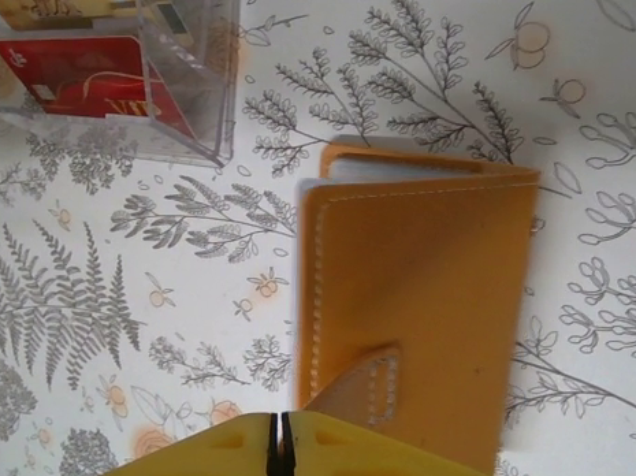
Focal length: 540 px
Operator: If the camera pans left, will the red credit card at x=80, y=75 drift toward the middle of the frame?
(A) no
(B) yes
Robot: B
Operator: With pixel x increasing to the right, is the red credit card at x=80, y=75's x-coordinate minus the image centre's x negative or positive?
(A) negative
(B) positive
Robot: A
